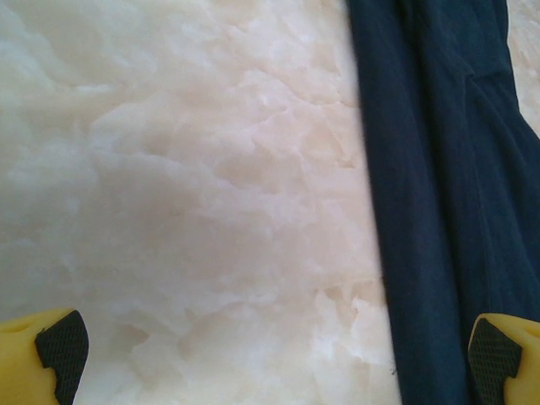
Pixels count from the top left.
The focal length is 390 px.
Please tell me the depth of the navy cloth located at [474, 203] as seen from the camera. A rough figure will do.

0.24 metres

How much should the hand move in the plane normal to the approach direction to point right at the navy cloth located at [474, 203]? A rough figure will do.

0.12 metres to the right; 0.04 metres down

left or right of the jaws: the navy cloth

Right

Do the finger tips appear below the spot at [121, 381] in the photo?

No

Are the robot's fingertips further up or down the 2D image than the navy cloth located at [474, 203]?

Down

